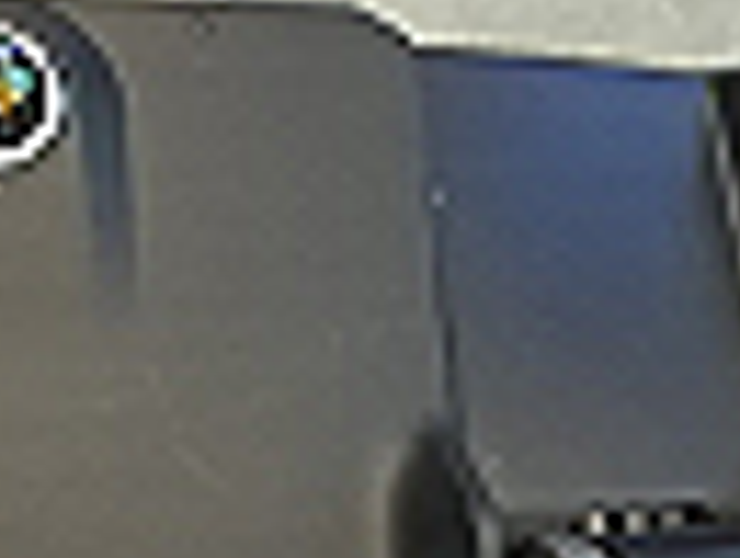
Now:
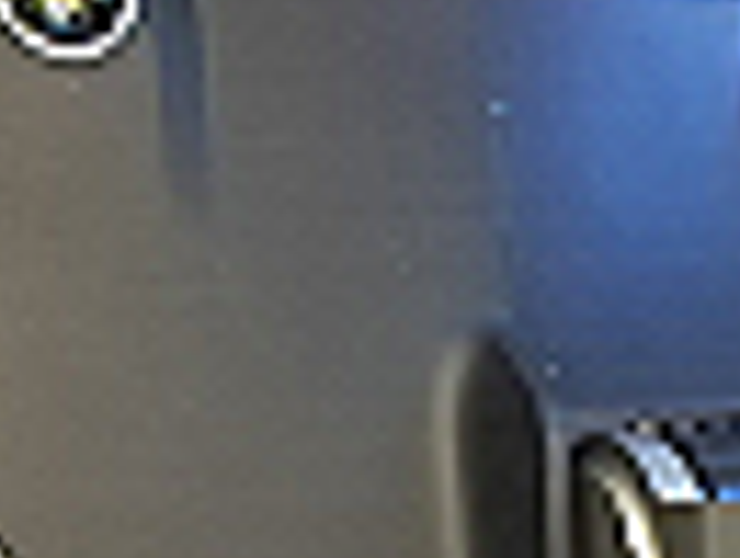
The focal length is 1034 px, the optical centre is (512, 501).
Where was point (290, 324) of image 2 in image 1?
[219, 429]
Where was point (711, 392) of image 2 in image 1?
[660, 481]
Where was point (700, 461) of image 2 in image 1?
out of view
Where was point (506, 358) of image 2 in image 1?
[441, 460]
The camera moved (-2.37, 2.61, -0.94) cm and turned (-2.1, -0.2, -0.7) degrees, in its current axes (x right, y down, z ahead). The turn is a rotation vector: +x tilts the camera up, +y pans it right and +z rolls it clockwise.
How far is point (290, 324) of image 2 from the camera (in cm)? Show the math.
Same point in image 1: (219, 429)
Lens distortion: small
Corrected for the turn = (219, 429) rotated by (2.1, 0.2, 0.7) degrees = (223, 387)
Parallax in x = 223 - 290 = -67 px
Pixels from centre = 223 - 512 = -289 px
Depth = (focal length × move right - pixels from centre × move ahead) / parallax = (1034 × (-2.37) - (-289) × (-0.94)) / (-67) = (-2450.58 - 271.66) / (-67) = -2722.24 / (-67) = 40.6 cm
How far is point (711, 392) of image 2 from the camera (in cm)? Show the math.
Same point in image 1: (660, 481)
Lens distortion: small
Corrected for the turn = (660, 481) rotated by (2.1, 0.2, 0.7) degrees = (664, 445)
Parallax in y = 445 - 392 = 53 px
Pixels from centre = 445 - 501 = -56 px
Depth = (focal length × move down - pixels from centre × move ahead) / parallax = (1034 × 2.61 - (-56) × (-0.94)) / 53 = (2698.74 - 52.64) / 53 = 2646.1 / 53 = 49.9 cm
